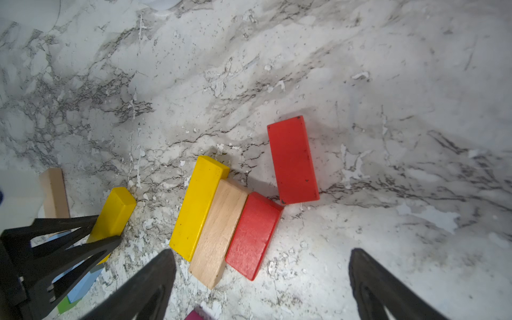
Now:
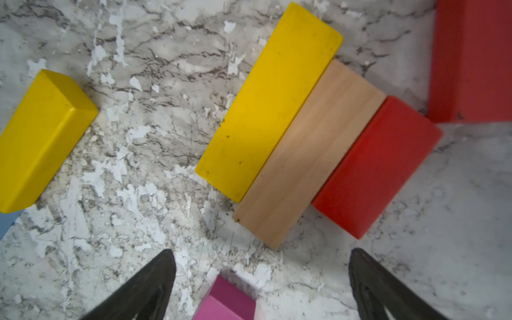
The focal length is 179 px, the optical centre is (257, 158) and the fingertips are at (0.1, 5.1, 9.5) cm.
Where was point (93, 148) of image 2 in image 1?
[129, 233]
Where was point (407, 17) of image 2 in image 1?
[261, 145]
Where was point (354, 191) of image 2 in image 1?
[243, 250]
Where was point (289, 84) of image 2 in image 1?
[203, 195]
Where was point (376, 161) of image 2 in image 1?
[250, 231]
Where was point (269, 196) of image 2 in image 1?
[203, 256]
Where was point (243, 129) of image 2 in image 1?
[186, 219]
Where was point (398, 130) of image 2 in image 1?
[256, 213]
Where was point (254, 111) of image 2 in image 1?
[190, 209]
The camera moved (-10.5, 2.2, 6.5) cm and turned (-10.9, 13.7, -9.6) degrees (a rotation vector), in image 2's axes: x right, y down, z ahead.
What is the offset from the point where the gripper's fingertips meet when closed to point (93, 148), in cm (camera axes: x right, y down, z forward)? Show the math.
In image 1: (129, 233)
Lens distortion: small
With the camera's turn undone = (129, 233) rotated by (10.9, -13.7, 9.6) degrees = (49, 179)
Parallax in x = 49 - 93 = -44 px
Pixels from centre = 49 - 257 = -208 px
Depth = (focal length × move right - pixels from centre × move ahead) / parallax = (179 × (-10.5) - (-208) × 6.5) / (-44) = (-1879.5 - (-1352)) / (-44) = -527.5 / (-44) = 12.0 cm
Right of the camera = (x - centre x) × depth / focal length = (93 - 257) × 12.0 / 179 = -11.0 cm
Down from the camera = (y - centre y) × depth / focal length = (148 - 158) × 12.0 / 179 = -0.7 cm
From the fingertips = (right, down, depth) - fingertips = (-11.0, -0.7, 12.0) - (0.1, 5.1, 9.5) = (-11.1, -5.8, 2.5) cm
Is that point where the fingertips would close? no
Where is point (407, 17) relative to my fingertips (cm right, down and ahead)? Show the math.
In image 1: (261, 145)
Lens distortion: small
With the camera's turn undone = (261, 145) rotated by (10.9, -13.7, 9.6) degrees = (222, 106)
Parallax in x = 222 - 407 = -185 px
Pixels from centre = 222 - 257 = -35 px
Depth = (focal length × move right - pixels from centre × move ahead) / parallax = (179 × (-10.5) - (-35) × 6.5) / (-185) = (-1879.5 - (-227.5)) / (-185) = -1652 / (-185) = 8.9 cm
Right of the camera ≈ 7.5 cm
Down from the camera ≈ -6.6 cm
From the fingertips = (right, down, depth) - fingertips = (7.5, -6.6, 8.9) - (0.1, 5.1, 9.5) = (7.4, -11.7, -0.6) cm
Is that point where the fingertips would close? no
